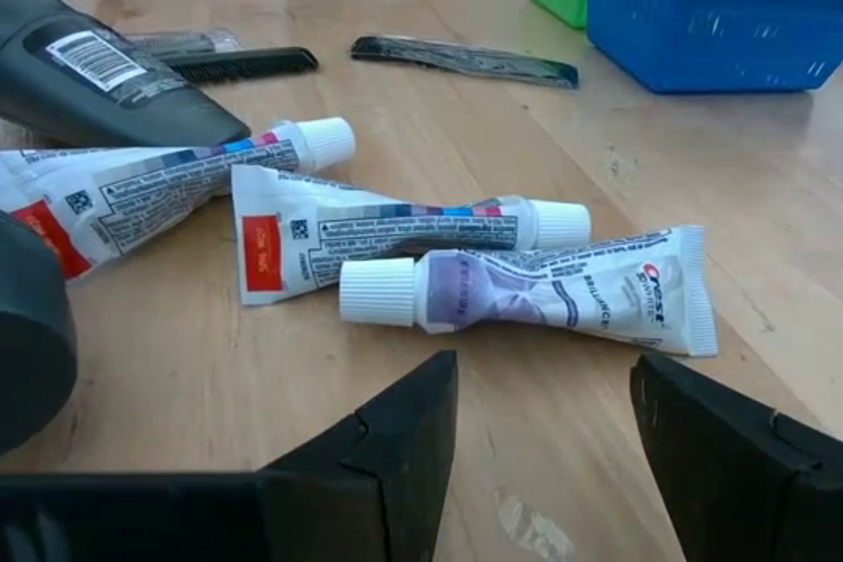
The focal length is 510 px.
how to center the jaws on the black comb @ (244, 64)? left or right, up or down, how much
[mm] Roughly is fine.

132 left; 70 up

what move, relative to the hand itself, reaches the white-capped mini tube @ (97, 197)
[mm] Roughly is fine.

109 left; 32 up; 28 forward

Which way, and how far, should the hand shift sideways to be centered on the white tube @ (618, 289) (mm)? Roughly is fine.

21 right

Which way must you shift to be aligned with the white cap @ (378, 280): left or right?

left

